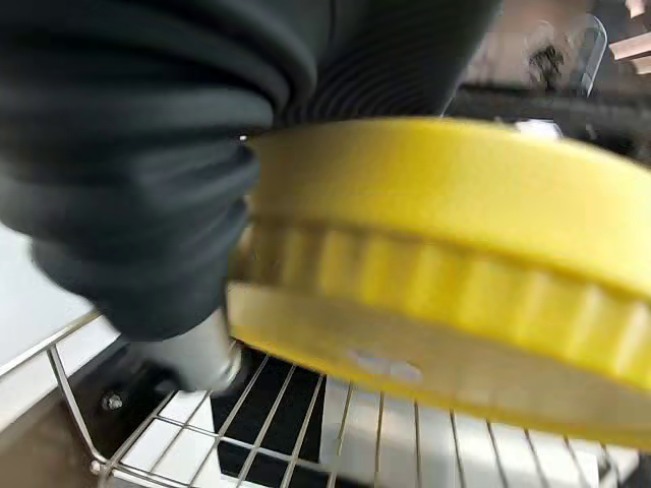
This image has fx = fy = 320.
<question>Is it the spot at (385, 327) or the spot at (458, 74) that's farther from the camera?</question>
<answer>The spot at (385, 327).</answer>
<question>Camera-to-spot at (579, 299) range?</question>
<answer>5.9 cm.</answer>
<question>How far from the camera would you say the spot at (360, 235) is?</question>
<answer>6.7 cm.</answer>
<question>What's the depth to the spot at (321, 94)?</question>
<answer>7.4 cm.</answer>
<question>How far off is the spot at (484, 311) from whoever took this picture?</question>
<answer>6.2 cm.</answer>
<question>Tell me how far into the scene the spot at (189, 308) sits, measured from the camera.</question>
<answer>7.2 cm.</answer>
